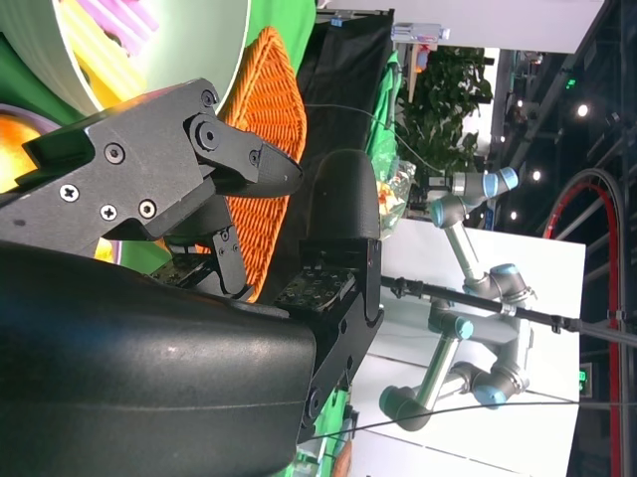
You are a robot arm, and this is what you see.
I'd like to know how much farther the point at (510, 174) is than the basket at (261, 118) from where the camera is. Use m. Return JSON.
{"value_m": 0.71}
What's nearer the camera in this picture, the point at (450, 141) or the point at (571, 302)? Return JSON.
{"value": "point at (571, 302)"}
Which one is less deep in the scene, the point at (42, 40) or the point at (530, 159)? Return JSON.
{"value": "point at (42, 40)"}
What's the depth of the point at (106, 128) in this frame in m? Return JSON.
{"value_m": 0.09}
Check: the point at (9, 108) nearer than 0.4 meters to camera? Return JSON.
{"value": true}
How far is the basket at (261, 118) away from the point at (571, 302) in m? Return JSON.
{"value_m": 1.85}
